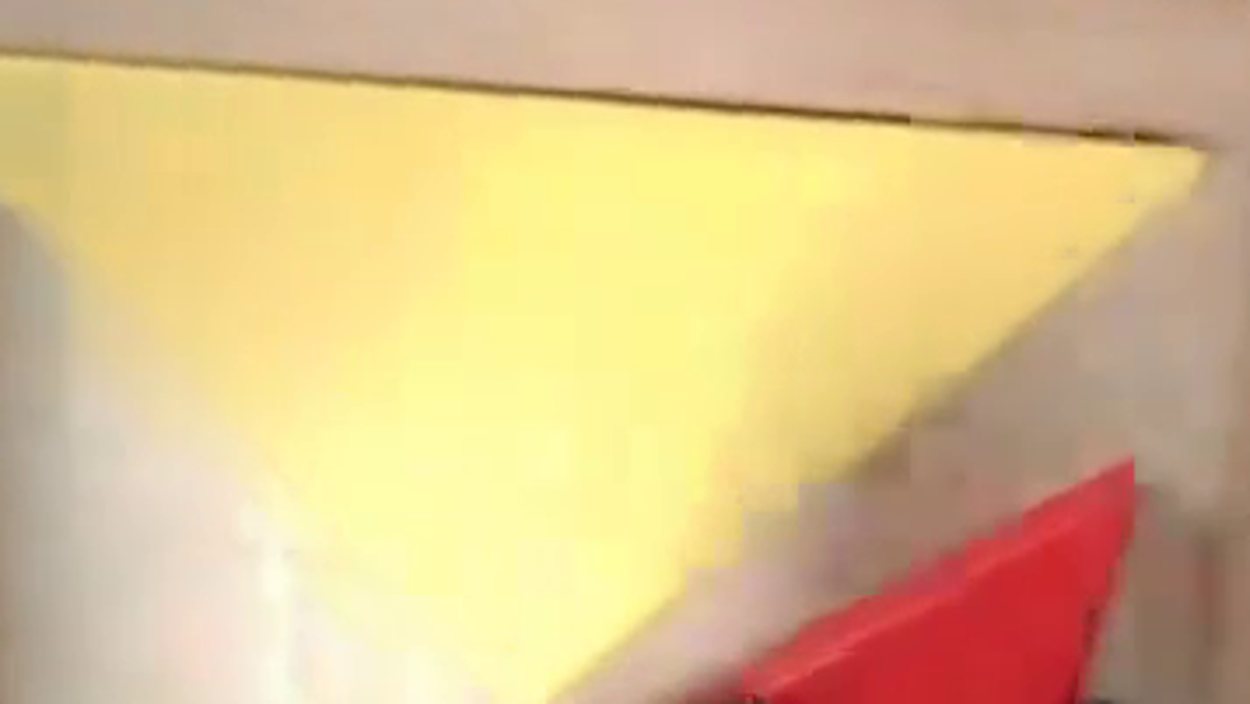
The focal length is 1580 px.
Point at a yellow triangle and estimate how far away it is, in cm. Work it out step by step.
Pixel: (523, 341)
Edges: (490, 686), (536, 96)
Span in the image = sqrt((536 - 490)^2 + (686 - 96)^2) = 592 px
Real span ≈ 4.8 cm
Depth = focal length * real span / span in the image = 1580 * 4.8 / 592 = 12.8 cm
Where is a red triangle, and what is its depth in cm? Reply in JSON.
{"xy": [919, 702], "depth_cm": 12.4}
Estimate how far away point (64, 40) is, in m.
0.12
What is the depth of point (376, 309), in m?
0.12
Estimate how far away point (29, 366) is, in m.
0.13
